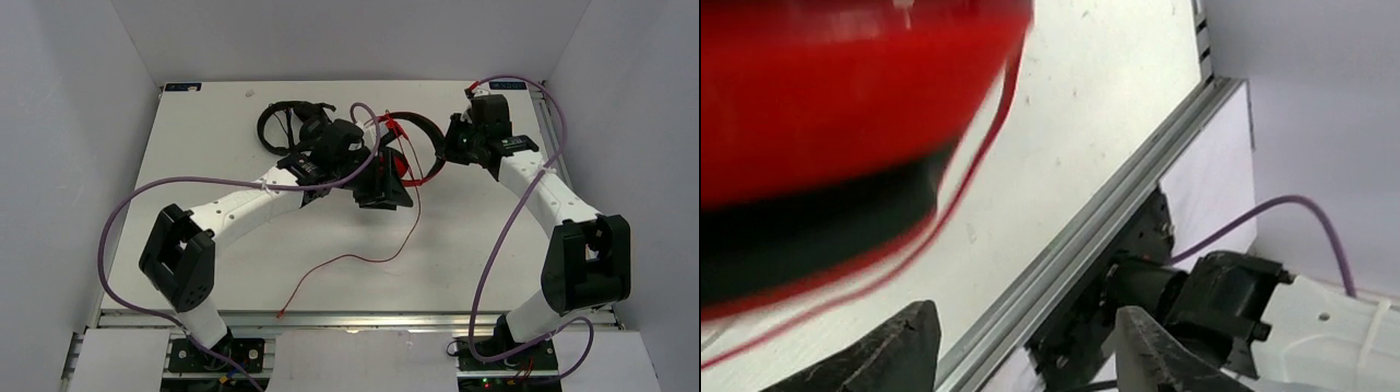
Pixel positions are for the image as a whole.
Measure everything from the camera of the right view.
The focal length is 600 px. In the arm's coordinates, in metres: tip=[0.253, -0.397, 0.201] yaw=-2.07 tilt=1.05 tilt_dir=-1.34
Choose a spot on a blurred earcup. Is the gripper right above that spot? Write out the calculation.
Blurred earcup: at (772, 81)
Where the gripper would land: (708, 222)
Error right in the image ~ -0.084 m, after correcting for the viewing angle (in raw pixels, the point is right of the landing spot)
Error up in the image ~ 0.057 m
Image right, in the arm's axes = (cos(yaw), sin(yaw)) = (cos(-2.07), sin(-2.07)) = (-0.479, -0.878)
Image up, in the arm's axes = (-sin(yaw), cos(yaw)) = (0.878, -0.479)
Move = error right * image right + error up * image up = -0.084 * (-0.479, -0.878) + 0.057 * (0.878, -0.479) = (0.090, 0.046) m
Target = tip + move = (0.253, -0.397) + (0.090, 0.046) = (0.343, -0.351) m
Distance to move = sqrt(0.090**2 + 0.046**2) = 0.101 m
Lined up (within 0.02 m)? 0.101 >= 0.02, so no
